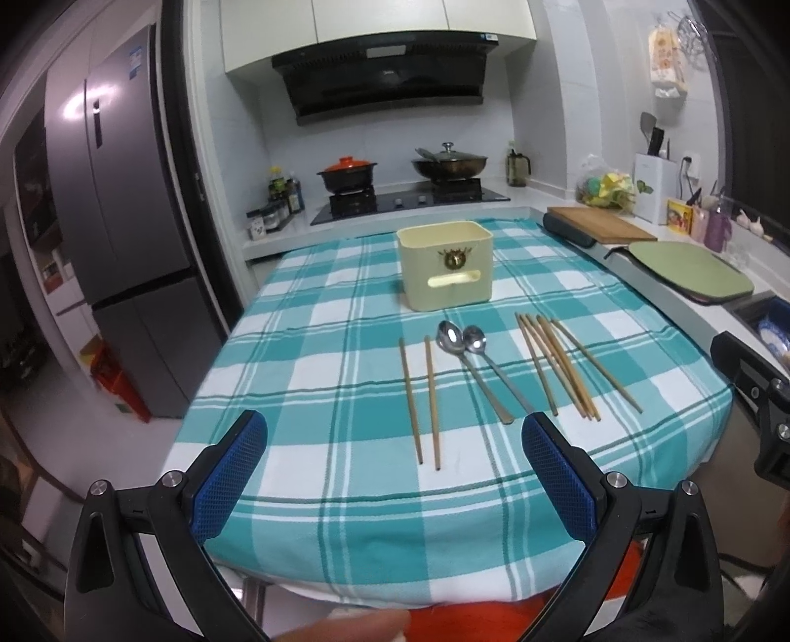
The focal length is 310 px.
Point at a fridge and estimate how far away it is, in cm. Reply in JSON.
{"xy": [171, 322], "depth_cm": 102.5}
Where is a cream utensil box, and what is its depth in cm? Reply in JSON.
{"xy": [445, 259], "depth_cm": 49.3}
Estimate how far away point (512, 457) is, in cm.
27.9
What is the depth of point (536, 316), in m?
0.483
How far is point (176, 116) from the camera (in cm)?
60.2
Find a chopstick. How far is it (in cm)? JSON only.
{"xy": [555, 322], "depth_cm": 46.0}
